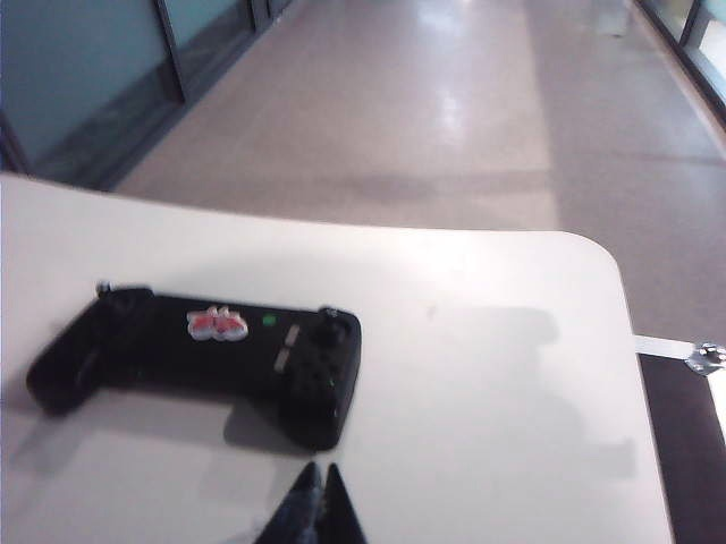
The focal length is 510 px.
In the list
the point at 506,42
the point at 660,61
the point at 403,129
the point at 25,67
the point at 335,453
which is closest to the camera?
the point at 335,453

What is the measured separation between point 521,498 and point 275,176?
1718 mm

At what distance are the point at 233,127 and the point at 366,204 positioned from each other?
0.821m

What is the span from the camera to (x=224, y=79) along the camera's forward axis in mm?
2578

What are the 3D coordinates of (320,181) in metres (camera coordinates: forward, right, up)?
(1.871, -0.178, 0.322)

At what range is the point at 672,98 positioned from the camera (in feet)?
7.501

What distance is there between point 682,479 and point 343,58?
2.632 metres

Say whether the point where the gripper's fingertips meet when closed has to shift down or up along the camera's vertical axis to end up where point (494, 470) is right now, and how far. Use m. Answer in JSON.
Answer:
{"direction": "down", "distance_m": 0.092}

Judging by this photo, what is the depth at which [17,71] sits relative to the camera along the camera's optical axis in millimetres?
1427

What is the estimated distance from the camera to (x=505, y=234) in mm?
507

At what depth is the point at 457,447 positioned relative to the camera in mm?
345

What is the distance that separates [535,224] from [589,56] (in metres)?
1.526

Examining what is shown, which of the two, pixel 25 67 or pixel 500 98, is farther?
pixel 500 98

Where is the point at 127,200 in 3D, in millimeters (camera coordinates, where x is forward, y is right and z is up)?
(562, -262, 76)

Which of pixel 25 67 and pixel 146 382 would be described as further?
pixel 25 67

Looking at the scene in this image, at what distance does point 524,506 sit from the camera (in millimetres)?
316

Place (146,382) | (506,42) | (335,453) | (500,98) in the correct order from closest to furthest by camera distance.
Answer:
(335,453), (146,382), (500,98), (506,42)

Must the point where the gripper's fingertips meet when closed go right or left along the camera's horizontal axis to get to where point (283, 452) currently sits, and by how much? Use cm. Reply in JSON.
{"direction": "left", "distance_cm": 4.9}

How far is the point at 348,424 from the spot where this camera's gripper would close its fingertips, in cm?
27.2

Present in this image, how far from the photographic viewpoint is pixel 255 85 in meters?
2.522

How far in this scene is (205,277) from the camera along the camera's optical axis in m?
0.470

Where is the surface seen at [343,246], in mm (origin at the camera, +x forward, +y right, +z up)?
(500, -26, 23)

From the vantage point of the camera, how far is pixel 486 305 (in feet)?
1.436

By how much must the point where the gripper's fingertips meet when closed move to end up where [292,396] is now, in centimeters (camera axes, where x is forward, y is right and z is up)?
(23.0, -4.0, -4.2)

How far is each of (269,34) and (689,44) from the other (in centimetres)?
224.9

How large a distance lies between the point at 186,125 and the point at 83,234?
74.01 inches

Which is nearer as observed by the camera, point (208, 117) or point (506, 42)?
point (208, 117)
